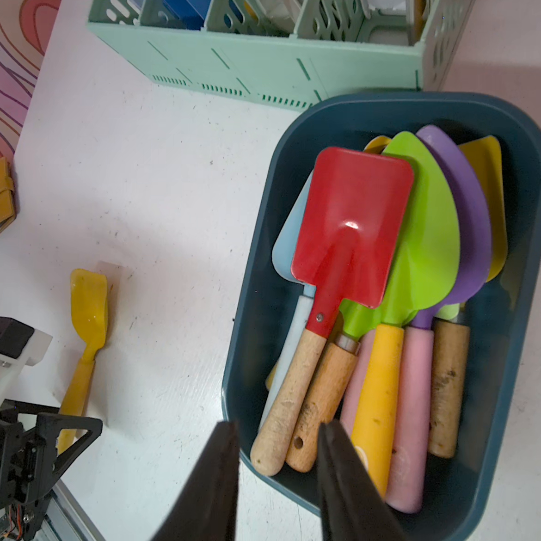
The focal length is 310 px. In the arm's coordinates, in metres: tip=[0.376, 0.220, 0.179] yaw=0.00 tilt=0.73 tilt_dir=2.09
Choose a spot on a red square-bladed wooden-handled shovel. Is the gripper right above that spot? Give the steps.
Red square-bladed wooden-handled shovel: pixel (351, 226)
Where the gripper would land: (364, 371)
Offset right in the picture ≈ -0.001 m
Offset up in the picture ≈ 0.091 m
Picture right, in the arm's axes = (cos(yaw), sin(yaw)) = (cos(0.00), sin(0.00)) = (1.000, 0.000)
Picture up, in the arm's axes = (-sin(yaw), cos(yaw)) = (0.000, 1.000)
Move = offset right × picture right + offset up × picture up = -0.001 × (1.000, 0.000) + 0.091 × (0.000, 1.000) = (-0.001, 0.091) m
Target = tip + move = (0.376, 0.220) + (-0.001, 0.091) = (0.375, 0.311) m
Length of the move = √((-0.001)² + 0.091²) = 0.091 m
Lined up (within 0.02 m)? 0.091 ≥ 0.02, so no
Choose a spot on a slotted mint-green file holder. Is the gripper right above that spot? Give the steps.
Slotted mint-green file holder: pixel (264, 68)
Where the gripper would land: (364, 371)
Offset right in the picture ≈ -0.065 m
Offset up in the picture ≈ 0.216 m
Picture right, in the arm's axes = (cos(yaw), sin(yaw)) = (cos(0.00), sin(0.00)) = (1.000, 0.000)
Picture up, in the arm's axes = (-sin(yaw), cos(yaw)) = (0.000, 1.000)
Move = offset right × picture right + offset up × picture up = -0.065 × (1.000, 0.000) + 0.216 × (0.000, 1.000) = (-0.065, 0.216) m
Target = tip + move = (0.376, 0.220) + (-0.065, 0.216) = (0.311, 0.436) m
Length of the move = √((-0.065)² + 0.216²) = 0.226 m
Lined up (within 0.02 m)? 0.226 ≥ 0.02, so no
